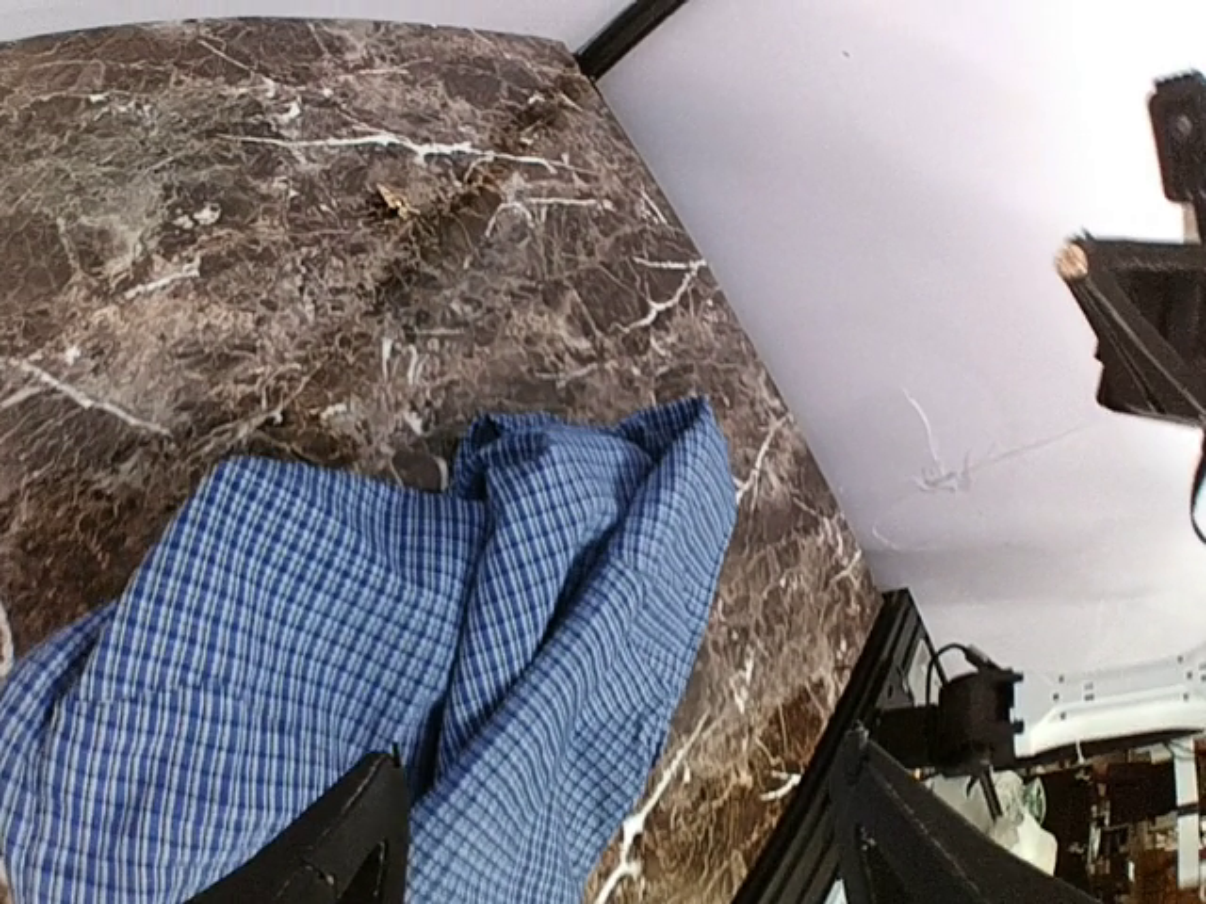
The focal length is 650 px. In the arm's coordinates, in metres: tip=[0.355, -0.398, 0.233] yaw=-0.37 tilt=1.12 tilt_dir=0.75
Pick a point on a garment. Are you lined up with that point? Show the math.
Garment: at (500, 626)
Going straight down, the gripper lands at: (311, 771)
Gap right in the image ≈ 0.062 m
Gap up in the image ≈ 0.065 m
Image right, in the arm's axes = (cos(yaw), sin(yaw)) = (cos(-0.37), sin(-0.37)) = (0.932, -0.362)
Image up, in the arm's axes = (-sin(yaw), cos(yaw)) = (0.362, 0.932)
Move = gap right · image right + gap up · image up = 0.062 · (0.932, -0.362) + 0.065 · (0.362, 0.932) = (0.081, 0.038) m
Goal = tip + move = (0.355, -0.398) + (0.081, 0.038) = (0.436, -0.360) m
Length of the move = √(0.081² + 0.038²) = 0.089 m
Lined up (within 0.02 m)? 0.089 ≥ 0.02, so no
